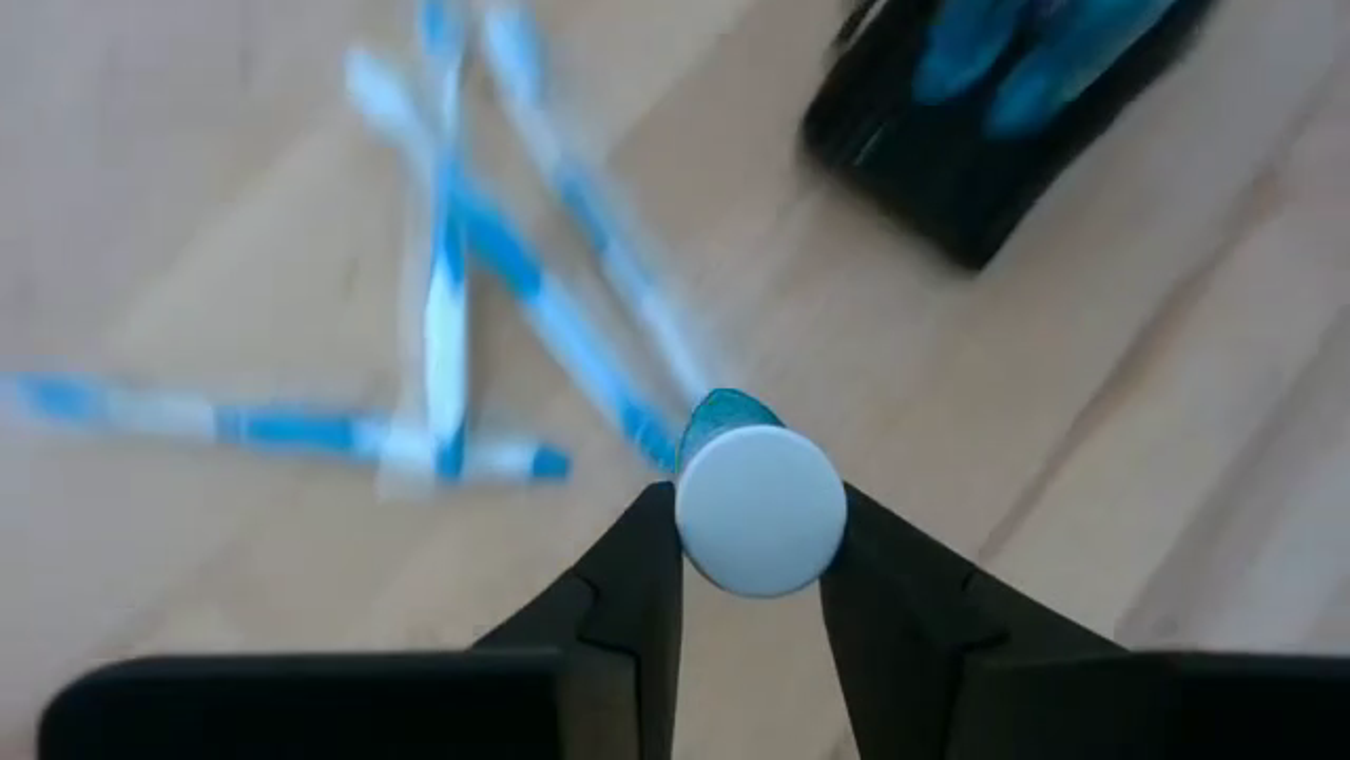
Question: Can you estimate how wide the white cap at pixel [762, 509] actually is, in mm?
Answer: That'd be about 21mm.

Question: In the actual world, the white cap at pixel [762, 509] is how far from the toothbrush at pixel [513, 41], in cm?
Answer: Around 23.2cm.

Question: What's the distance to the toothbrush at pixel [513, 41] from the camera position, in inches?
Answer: Close to 10.0in.

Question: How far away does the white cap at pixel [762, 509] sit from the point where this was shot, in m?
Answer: Roughly 0.086m.

